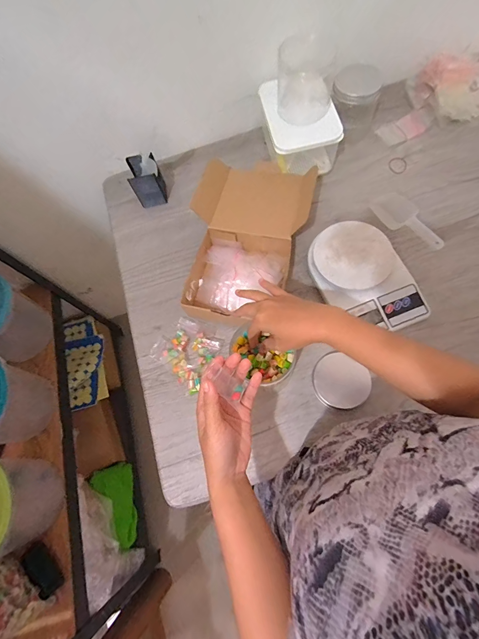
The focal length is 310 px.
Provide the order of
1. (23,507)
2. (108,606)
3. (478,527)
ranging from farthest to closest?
(108,606) > (23,507) > (478,527)

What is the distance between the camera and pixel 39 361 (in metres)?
0.870

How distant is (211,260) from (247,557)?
452 millimetres

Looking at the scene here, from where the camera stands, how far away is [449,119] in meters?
0.654

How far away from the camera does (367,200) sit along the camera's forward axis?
61.2 centimetres

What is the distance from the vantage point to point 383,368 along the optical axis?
0.346 metres

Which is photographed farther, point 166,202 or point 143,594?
point 143,594

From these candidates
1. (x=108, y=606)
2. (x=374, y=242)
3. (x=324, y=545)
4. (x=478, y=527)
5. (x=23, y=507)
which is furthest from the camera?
(x=108, y=606)

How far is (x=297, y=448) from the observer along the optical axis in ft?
1.583

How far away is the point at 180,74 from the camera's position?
0.635 metres

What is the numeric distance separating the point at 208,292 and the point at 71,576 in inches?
29.35

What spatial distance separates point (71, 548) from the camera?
29.35 inches

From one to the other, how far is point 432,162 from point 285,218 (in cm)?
34.4

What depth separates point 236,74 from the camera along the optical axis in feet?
2.091

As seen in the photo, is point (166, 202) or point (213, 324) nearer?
point (213, 324)

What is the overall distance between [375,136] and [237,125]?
0.305 metres

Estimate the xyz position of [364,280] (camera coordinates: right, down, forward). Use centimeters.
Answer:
(21.6, -6.7, 53.5)

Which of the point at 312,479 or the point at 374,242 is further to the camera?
the point at 374,242

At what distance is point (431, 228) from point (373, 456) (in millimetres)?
480

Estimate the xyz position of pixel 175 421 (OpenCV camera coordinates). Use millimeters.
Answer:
(-107, 170, 516)

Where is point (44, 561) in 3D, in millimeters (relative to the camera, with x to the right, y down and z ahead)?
(-454, 561, 715)

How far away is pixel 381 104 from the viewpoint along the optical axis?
680 millimetres

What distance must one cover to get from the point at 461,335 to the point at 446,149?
1.334ft
